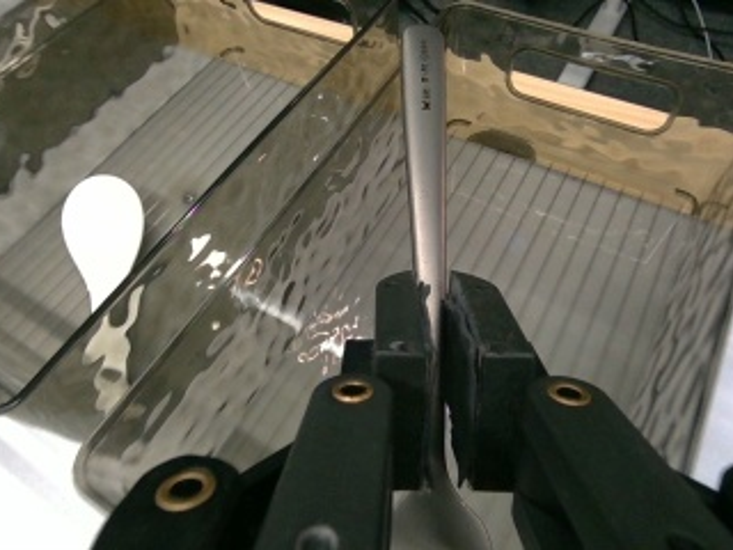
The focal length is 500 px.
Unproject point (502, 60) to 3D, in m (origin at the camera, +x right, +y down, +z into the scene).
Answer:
(0.073, -0.114, 0.262)

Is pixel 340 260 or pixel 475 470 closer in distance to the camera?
pixel 475 470

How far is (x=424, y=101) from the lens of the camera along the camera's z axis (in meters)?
0.109

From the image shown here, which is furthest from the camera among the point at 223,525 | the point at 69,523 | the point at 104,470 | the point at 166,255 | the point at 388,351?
the point at 69,523

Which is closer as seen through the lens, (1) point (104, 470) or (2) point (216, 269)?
(1) point (104, 470)

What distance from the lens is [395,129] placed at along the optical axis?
0.813 feet

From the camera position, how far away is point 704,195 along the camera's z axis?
0.823 ft

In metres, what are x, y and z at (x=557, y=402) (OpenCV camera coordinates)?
(0.027, 0.018, 0.068)

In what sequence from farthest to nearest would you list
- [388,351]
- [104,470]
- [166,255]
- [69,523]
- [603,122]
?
1. [603,122]
2. [69,523]
3. [166,255]
4. [104,470]
5. [388,351]

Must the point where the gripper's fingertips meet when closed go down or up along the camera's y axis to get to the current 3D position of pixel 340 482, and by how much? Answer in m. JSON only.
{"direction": "down", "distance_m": 0.016}

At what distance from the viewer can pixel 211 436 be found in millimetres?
210

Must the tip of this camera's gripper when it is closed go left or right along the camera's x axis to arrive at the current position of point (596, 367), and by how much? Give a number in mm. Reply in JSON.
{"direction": "right", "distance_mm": 92}

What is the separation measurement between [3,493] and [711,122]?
361mm

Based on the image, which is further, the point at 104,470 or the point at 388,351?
the point at 104,470

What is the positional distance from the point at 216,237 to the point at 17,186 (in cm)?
18.9

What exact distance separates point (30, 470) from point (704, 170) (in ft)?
1.146

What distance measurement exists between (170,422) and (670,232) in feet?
0.820

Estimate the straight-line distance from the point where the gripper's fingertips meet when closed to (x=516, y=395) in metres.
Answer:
0.040

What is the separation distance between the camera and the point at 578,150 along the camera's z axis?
0.272 m

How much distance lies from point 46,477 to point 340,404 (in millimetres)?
220

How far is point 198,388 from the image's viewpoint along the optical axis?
7.32 inches

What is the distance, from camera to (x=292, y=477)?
2.20 inches

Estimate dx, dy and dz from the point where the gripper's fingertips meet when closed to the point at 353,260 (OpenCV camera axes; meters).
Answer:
(-0.019, -0.014, 0.151)

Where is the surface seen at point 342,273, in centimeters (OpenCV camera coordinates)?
(-1.2, -0.1, 25.9)

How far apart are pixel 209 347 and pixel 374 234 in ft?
0.382

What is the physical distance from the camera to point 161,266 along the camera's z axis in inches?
7.44

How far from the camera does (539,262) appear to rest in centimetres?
25.1
